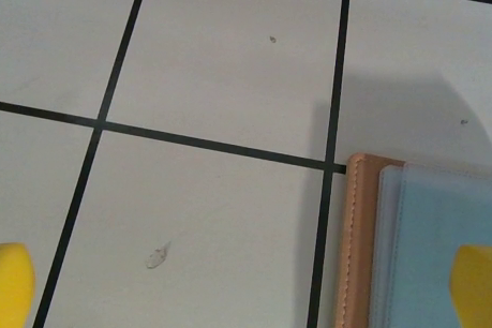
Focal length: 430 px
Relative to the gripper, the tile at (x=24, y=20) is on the left.
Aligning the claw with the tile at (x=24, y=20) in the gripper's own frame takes 0.10 m left and 0.02 m up.
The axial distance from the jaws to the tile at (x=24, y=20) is 0.13 m.
